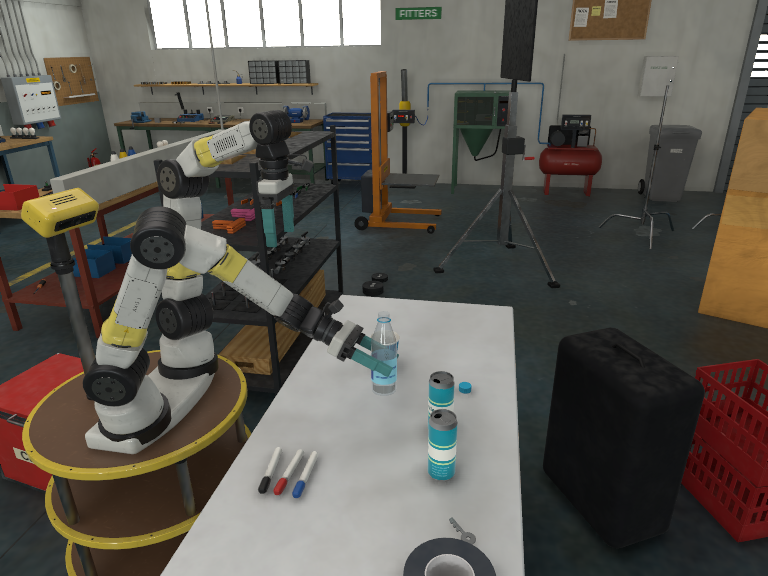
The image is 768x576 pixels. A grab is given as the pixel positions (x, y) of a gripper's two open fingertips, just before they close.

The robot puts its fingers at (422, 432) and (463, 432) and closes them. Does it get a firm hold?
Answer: Yes

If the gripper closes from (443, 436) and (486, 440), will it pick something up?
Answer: No

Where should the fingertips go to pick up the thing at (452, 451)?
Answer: [[424, 428], [461, 430]]

